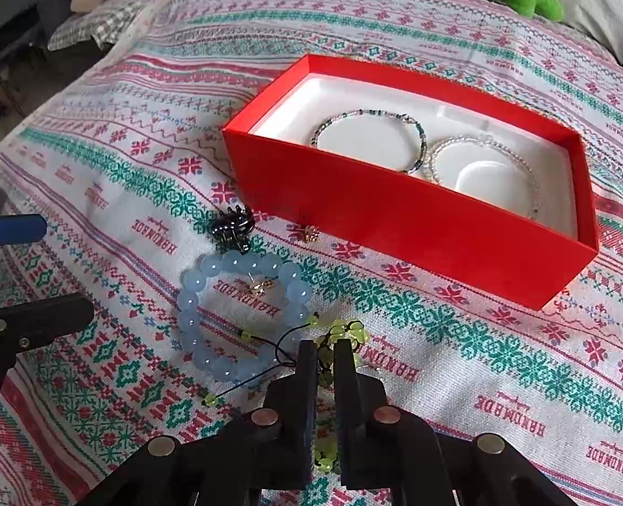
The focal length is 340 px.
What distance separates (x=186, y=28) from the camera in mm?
363

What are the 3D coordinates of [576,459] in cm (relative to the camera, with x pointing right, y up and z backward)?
(12.3, -9.6, -9.6)

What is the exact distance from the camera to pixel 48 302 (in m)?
0.110

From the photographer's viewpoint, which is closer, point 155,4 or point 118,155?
point 118,155

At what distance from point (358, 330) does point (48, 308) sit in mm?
134

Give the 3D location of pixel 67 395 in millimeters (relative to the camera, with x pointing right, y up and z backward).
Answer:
(-124, -69, -124)

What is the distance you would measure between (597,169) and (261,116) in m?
0.249

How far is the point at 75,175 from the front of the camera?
0.216 meters

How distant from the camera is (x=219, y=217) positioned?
180 mm

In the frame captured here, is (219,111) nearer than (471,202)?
No

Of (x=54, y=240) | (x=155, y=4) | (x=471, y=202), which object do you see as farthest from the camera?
(x=155, y=4)

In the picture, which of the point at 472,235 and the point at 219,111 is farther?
the point at 219,111

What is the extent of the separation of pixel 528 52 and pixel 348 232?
12.29 inches

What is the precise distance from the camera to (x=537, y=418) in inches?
4.42

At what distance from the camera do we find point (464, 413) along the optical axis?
0.392 ft

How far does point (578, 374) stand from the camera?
114mm

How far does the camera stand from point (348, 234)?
6.82 inches

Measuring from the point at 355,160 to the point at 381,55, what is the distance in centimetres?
19.7

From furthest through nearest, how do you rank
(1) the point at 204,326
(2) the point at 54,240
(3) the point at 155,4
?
(3) the point at 155,4 → (2) the point at 54,240 → (1) the point at 204,326

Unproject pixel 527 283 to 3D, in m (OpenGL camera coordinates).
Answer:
(0.102, -0.014, -0.134)

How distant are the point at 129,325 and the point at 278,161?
111 millimetres

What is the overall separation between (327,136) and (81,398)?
189 millimetres

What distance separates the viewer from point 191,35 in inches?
13.50
